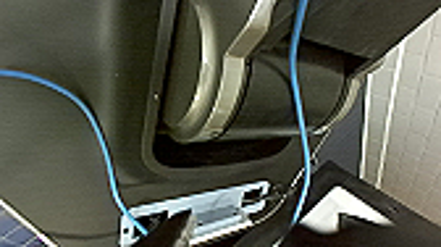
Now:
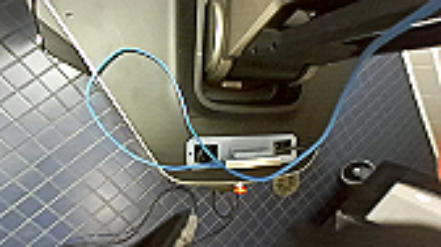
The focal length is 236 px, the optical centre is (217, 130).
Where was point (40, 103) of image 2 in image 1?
out of view
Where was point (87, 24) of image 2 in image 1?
out of view
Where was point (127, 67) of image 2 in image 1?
out of view
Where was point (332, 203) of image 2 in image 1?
hidden
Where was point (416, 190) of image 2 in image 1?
[351, 197]
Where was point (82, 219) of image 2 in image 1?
out of view
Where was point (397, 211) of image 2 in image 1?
[332, 216]
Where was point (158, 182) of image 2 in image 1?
hidden
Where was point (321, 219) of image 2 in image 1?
hidden
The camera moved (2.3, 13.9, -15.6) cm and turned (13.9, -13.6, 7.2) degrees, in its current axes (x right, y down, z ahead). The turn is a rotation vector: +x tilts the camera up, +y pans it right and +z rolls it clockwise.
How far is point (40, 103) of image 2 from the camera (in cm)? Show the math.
Same point in image 1: out of view, so can't triangulate
Estimated depth ≈ 58.7 cm
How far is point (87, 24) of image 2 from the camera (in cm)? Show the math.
Same point in image 1: out of view, so can't triangulate
Estimated depth ≈ 32.8 cm
